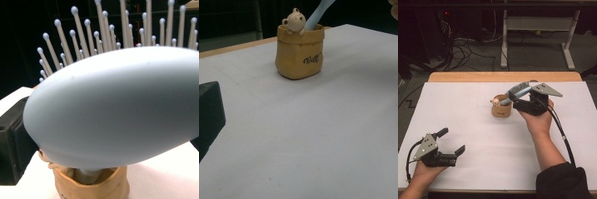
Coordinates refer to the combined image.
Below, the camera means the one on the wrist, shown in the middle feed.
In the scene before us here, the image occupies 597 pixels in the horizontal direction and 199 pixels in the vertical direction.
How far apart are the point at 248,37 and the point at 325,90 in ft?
5.565

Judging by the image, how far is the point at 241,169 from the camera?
16.1 centimetres

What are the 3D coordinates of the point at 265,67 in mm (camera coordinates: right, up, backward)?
(-62, 61, -346)

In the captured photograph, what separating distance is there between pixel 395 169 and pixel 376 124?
0.202 ft

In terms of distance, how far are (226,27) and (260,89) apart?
5.271ft

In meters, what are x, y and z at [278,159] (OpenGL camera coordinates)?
(-0.019, -0.057, -0.170)

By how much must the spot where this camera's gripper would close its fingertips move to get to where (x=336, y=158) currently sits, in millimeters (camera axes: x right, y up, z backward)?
(29, -61, -63)

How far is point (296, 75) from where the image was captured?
0.295 meters

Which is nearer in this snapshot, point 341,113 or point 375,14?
point 341,113

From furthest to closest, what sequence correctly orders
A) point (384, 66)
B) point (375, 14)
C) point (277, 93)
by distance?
1. point (375, 14)
2. point (384, 66)
3. point (277, 93)

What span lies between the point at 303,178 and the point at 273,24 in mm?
1901

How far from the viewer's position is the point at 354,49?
0.443 metres

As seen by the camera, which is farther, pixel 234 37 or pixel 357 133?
pixel 234 37

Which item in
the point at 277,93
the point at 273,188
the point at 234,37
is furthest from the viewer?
the point at 234,37

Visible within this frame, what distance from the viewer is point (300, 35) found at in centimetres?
26.4

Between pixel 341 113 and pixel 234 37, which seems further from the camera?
pixel 234 37

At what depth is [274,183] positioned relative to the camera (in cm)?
14.9

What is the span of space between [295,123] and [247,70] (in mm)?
170

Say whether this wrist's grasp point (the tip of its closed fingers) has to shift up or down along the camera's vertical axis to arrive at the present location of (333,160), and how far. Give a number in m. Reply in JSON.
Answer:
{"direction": "down", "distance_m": 0.062}

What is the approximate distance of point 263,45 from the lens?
45.6 centimetres

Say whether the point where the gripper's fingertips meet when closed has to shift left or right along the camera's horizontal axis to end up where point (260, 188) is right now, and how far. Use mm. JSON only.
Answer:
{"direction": "left", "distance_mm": 39}

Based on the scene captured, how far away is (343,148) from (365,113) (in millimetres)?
70

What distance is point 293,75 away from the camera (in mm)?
295

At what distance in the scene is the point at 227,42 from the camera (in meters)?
1.681

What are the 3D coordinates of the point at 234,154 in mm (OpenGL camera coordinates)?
(-62, -53, -174)

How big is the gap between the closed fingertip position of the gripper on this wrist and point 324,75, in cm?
22.2

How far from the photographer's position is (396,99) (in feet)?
0.850
